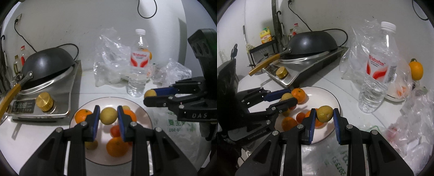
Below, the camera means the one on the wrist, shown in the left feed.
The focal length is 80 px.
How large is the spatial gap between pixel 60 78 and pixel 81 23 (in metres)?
0.404

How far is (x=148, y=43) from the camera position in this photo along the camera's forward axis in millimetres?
523

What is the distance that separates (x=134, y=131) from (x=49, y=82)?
9.89 inches

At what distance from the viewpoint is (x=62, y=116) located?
0.141 metres

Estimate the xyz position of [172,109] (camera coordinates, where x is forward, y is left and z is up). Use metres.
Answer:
(0.079, -0.081, -0.028)

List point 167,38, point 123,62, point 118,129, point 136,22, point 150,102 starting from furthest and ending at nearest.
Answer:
point 167,38 → point 136,22 → point 123,62 → point 118,129 → point 150,102

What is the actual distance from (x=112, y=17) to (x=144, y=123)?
0.588m

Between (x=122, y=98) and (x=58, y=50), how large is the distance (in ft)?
1.089

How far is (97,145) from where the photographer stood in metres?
0.127

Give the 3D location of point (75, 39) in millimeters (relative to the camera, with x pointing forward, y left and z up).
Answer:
(434, 207, 305)

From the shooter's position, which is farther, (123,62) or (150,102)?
(123,62)

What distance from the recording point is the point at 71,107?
245 mm

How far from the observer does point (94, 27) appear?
0.419 meters

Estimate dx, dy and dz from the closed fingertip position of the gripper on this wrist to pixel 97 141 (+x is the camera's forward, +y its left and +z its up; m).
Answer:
(0.004, 0.020, -0.068)

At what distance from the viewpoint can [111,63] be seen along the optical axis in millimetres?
288

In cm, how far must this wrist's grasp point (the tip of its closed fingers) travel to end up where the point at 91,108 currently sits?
9.4

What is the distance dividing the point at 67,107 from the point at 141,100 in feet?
0.751

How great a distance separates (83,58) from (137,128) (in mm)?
533

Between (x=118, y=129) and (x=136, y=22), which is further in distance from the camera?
(x=136, y=22)

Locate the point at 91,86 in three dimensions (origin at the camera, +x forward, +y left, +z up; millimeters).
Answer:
(359, 71, 7)

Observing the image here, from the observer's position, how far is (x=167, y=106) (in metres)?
0.091

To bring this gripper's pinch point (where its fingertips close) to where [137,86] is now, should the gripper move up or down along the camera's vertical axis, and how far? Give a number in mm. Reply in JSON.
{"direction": "up", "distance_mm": 40}

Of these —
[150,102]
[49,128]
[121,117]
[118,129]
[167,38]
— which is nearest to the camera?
[121,117]

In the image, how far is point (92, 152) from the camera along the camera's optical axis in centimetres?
11.7

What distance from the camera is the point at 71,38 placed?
0.423 metres

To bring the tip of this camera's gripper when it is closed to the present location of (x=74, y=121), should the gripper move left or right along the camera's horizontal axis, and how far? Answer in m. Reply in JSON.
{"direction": "left", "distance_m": 0.074}
